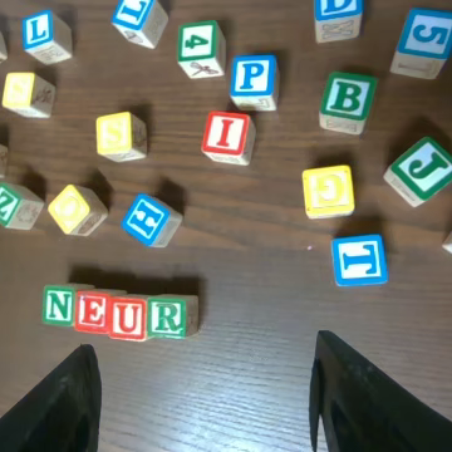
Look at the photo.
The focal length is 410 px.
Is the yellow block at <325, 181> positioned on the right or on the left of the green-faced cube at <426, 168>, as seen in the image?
left

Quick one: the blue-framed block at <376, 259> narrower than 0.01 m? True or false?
False.

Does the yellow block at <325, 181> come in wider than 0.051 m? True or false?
False.

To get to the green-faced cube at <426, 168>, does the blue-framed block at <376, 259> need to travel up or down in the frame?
up

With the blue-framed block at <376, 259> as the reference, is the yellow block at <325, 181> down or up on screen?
up

